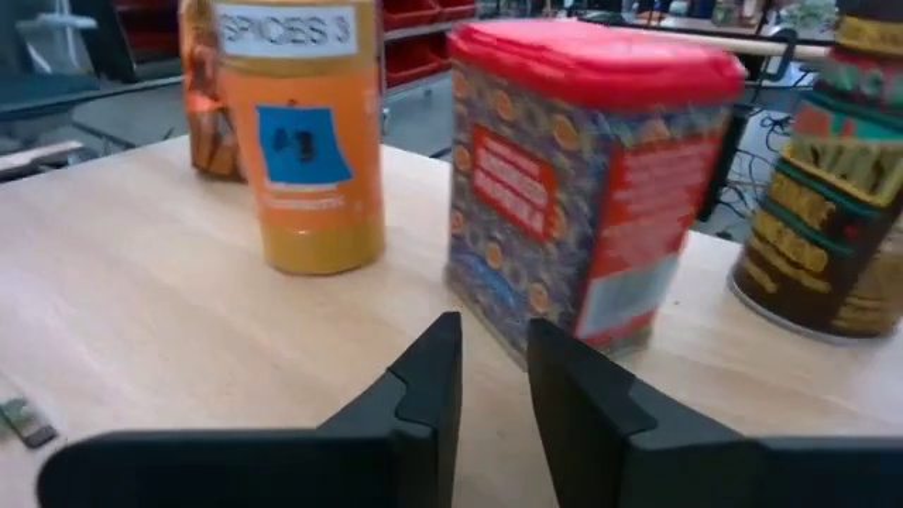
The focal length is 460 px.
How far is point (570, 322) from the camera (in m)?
0.11
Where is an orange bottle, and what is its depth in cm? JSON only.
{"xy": [299, 69], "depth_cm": 12.4}
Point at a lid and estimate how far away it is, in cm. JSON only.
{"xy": [603, 68], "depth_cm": 8.3}
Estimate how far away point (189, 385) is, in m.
0.12
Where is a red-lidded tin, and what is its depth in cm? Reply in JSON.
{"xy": [594, 103], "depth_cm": 8.5}
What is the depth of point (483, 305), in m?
0.14
